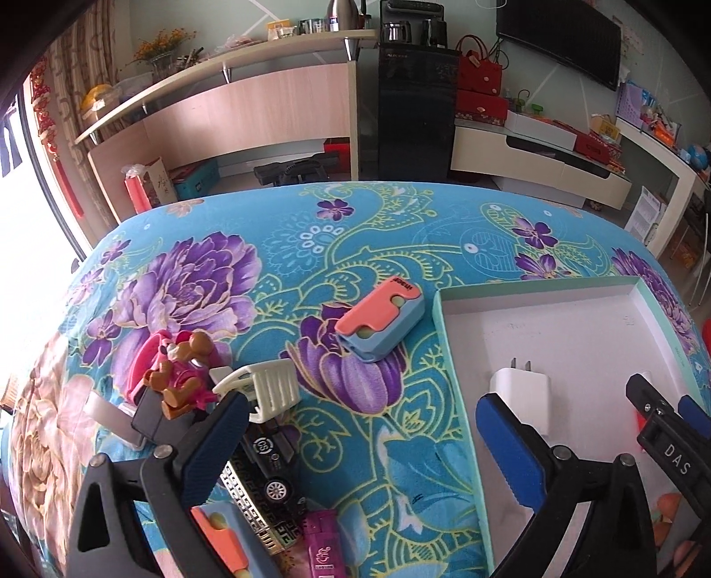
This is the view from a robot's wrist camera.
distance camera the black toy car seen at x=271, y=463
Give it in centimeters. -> 12.3cm.
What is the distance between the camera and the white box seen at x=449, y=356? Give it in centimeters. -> 16.0cm.
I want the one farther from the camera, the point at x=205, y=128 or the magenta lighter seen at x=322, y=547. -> The point at x=205, y=128.
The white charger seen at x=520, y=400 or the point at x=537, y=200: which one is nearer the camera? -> The white charger seen at x=520, y=400.
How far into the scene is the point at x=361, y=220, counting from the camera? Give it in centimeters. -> 28.6cm.
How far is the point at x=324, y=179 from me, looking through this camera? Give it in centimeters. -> 100.7cm.
